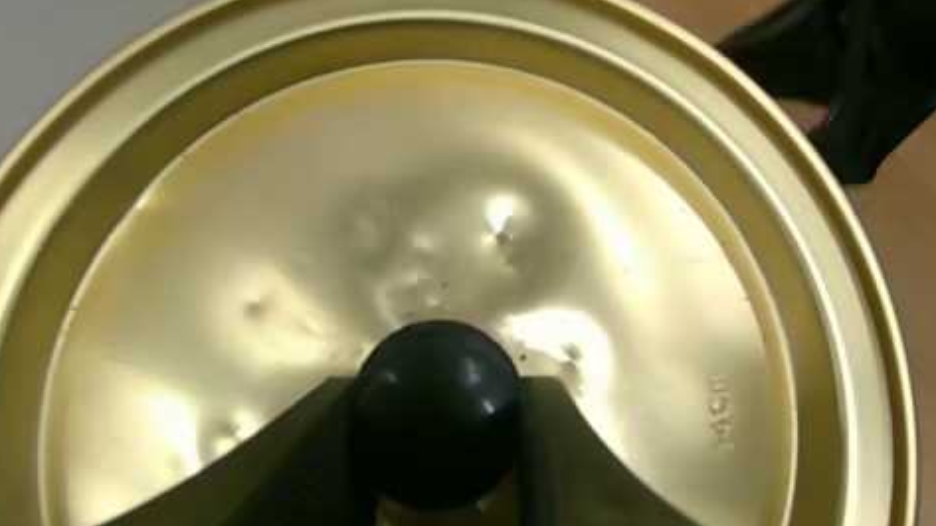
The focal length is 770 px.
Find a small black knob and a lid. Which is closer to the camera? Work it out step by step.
Small black knob: pixel (436, 388), depth: about 11.6 cm
Lid: pixel (347, 155), depth: about 15.2 cm
Depths: 11.6 < 15.2
Answer: small black knob
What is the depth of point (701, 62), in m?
0.154
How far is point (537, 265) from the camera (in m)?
0.150
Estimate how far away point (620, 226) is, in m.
0.153
